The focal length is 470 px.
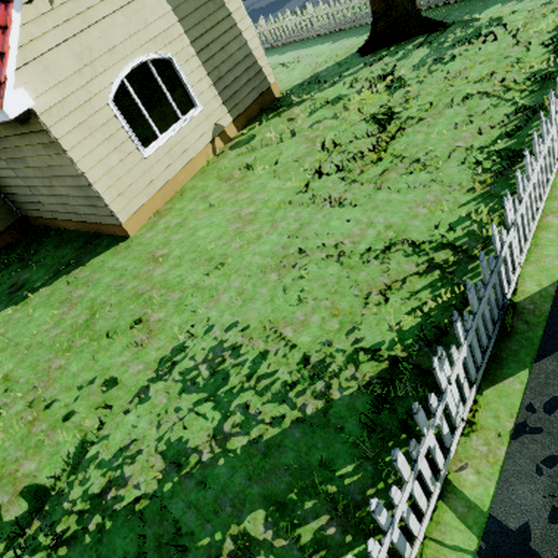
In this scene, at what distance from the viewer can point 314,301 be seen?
6244mm

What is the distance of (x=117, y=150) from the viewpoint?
940 centimetres

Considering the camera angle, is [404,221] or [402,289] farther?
[404,221]

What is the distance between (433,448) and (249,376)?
8.27 ft

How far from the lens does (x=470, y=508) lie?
12.8ft

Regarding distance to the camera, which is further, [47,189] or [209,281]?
[47,189]

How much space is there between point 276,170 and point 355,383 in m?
5.47

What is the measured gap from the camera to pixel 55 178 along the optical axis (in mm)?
9813

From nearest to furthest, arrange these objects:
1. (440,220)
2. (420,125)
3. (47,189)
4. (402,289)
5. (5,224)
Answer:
(402,289), (440,220), (420,125), (47,189), (5,224)

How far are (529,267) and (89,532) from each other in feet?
18.3

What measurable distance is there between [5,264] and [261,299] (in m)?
8.12

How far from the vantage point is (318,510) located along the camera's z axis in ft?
14.3

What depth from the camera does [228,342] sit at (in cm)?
635

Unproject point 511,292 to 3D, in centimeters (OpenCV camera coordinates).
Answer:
(253, 13, 506)

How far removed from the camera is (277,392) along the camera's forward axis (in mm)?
5437

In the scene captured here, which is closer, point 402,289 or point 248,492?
point 248,492

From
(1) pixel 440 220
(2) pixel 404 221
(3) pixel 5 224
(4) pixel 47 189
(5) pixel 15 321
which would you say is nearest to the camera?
(1) pixel 440 220

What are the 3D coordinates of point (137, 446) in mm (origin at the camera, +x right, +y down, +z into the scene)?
(-1653, 1953, 5725)

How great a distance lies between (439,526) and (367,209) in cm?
450

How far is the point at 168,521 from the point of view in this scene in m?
4.87

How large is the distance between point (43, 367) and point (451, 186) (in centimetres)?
700

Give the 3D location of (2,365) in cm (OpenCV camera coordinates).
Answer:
(-478, 147, 840)

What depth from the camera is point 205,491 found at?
494 cm
